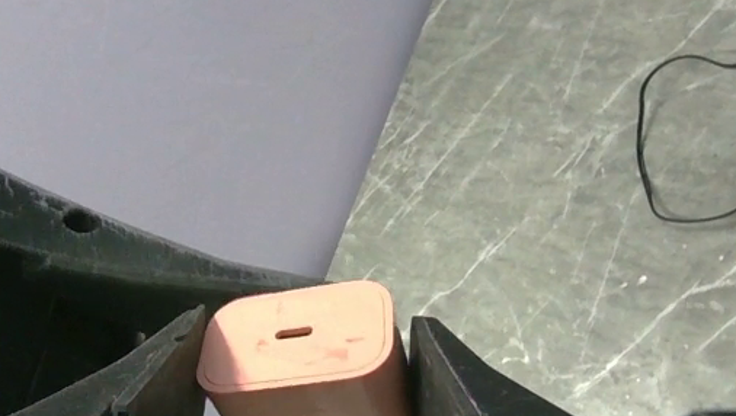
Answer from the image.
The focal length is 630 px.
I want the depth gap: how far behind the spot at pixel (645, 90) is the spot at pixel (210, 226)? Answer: approx. 0.161 m
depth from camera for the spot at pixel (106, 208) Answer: approx. 0.546 m
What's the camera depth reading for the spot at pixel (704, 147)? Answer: approx. 0.411 m
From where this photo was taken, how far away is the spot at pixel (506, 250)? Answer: approx. 0.509 m
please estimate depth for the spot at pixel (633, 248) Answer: approx. 0.432 m
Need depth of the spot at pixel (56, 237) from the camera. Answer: approx. 0.154 m
